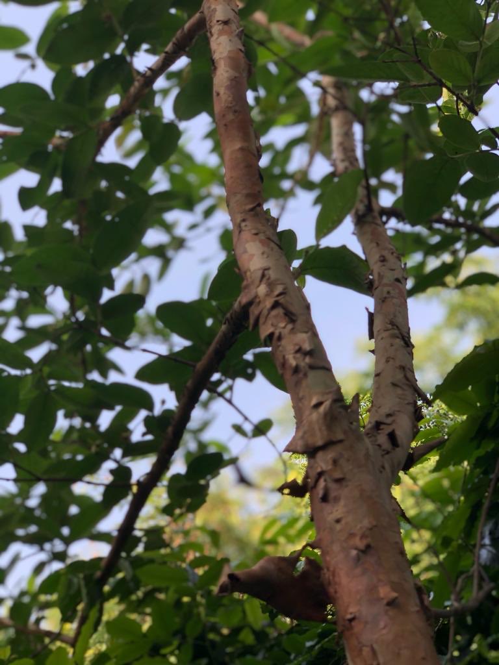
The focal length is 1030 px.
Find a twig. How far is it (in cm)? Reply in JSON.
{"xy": [169, 441], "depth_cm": 117.6}
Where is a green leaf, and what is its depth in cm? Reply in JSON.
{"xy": [59, 271], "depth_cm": 121.2}
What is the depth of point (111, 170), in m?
1.39
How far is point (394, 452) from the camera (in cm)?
78.1
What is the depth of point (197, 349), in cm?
118.4
